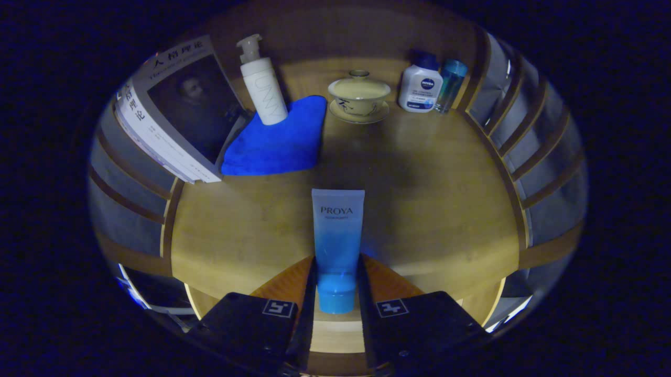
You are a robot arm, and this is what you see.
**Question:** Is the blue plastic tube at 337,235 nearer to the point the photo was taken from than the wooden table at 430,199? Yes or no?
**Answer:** yes

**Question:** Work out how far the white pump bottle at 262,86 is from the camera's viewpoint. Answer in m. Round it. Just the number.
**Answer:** 0.18

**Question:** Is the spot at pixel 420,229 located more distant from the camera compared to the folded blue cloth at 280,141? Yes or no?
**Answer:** no

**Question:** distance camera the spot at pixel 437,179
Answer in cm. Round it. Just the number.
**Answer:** 18

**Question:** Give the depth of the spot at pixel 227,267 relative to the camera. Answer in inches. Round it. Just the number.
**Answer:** 6

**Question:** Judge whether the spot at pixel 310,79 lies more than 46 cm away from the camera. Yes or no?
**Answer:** no

